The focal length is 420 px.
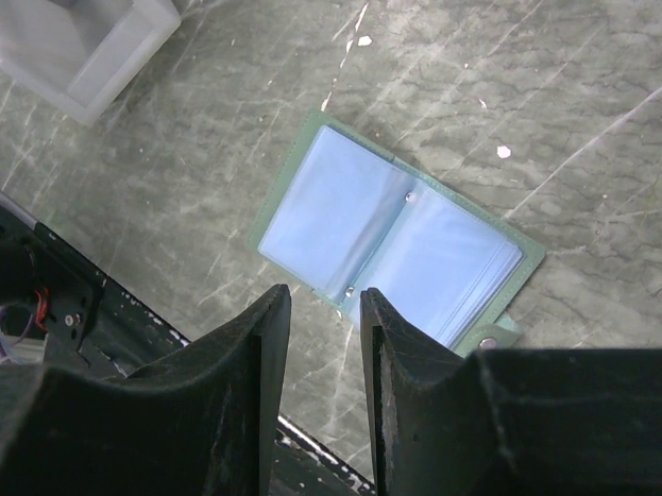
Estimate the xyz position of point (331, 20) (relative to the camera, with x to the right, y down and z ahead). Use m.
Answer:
(0.000, -0.149, 0.270)

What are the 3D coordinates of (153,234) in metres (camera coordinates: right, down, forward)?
(-0.149, -0.012, 0.352)

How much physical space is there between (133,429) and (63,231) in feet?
1.437

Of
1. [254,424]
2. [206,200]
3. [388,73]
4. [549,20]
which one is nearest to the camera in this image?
[254,424]

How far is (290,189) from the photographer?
27.9 centimetres

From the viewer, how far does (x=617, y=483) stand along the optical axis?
0.028m

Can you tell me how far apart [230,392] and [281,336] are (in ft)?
0.177

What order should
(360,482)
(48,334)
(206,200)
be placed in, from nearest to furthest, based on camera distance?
(360,482)
(206,200)
(48,334)

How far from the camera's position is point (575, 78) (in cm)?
21.1

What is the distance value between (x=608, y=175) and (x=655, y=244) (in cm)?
4.0

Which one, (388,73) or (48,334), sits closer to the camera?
(388,73)

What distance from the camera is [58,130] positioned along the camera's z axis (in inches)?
15.81

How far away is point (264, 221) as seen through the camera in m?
0.302

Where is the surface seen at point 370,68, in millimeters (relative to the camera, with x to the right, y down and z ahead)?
(25, -113, 260)

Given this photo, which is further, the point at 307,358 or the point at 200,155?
the point at 200,155

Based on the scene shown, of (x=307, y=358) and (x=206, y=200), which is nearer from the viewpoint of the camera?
(x=307, y=358)

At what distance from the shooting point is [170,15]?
0.296 metres

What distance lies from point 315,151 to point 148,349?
232 mm

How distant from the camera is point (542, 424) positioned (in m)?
0.030

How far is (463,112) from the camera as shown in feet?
0.776

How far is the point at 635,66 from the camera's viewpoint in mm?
199

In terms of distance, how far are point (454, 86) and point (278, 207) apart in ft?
0.449

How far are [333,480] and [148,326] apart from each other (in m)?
0.196
